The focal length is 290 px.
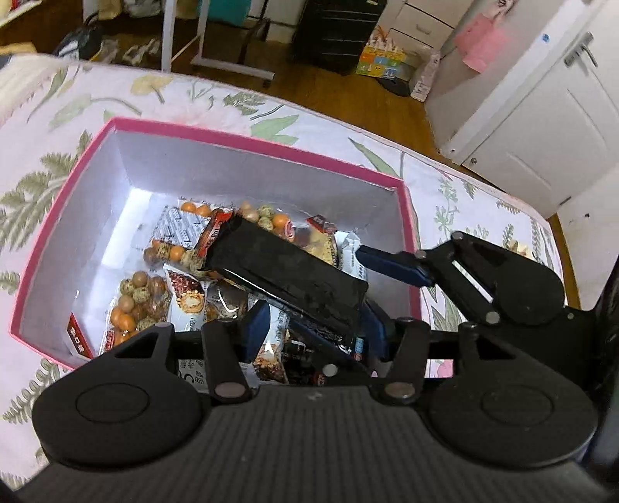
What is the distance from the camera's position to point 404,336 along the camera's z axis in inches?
3.50

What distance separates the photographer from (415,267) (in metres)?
0.162

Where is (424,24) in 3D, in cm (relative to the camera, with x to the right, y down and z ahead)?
(63.0, -121.1, 120.0)

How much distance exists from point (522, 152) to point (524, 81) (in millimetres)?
412

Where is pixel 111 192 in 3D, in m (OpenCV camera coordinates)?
(-0.205, -0.049, 0.242)

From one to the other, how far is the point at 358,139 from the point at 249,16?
4.005ft

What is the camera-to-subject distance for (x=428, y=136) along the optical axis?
1.359m

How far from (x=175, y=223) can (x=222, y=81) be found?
1038mm

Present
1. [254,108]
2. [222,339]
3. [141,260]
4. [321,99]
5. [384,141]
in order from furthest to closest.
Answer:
1. [321,99]
2. [384,141]
3. [254,108]
4. [141,260]
5. [222,339]

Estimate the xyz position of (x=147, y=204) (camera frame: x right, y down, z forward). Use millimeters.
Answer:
(-182, -40, 284)

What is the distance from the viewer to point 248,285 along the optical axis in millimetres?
183

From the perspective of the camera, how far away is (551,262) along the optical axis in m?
0.474

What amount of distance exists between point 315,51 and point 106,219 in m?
1.390

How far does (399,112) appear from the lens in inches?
54.32

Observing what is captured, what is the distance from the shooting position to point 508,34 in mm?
807

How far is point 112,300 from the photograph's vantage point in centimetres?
22.6

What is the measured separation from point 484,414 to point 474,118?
54.59 inches

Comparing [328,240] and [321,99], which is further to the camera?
[321,99]

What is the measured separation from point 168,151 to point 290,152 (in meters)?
0.116

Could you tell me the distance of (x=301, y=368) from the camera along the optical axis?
210 mm

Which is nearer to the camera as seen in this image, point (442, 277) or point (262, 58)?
point (442, 277)

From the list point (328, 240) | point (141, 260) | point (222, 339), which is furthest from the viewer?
point (328, 240)

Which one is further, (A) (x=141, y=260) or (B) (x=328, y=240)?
(B) (x=328, y=240)
